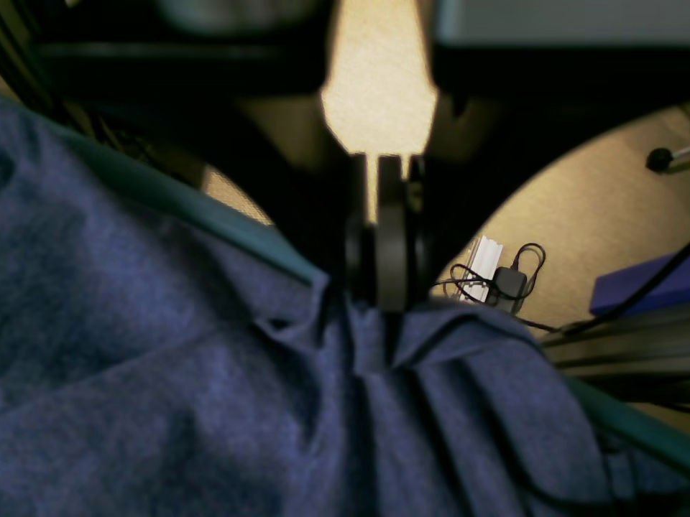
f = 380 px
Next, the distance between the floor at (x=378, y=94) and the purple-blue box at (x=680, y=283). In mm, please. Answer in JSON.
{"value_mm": 846}
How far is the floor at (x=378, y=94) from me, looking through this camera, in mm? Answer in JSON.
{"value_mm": 983}
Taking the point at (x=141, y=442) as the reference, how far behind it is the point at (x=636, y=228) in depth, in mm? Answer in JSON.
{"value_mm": 832}
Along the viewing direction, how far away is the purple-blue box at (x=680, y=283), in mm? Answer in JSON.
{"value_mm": 283}
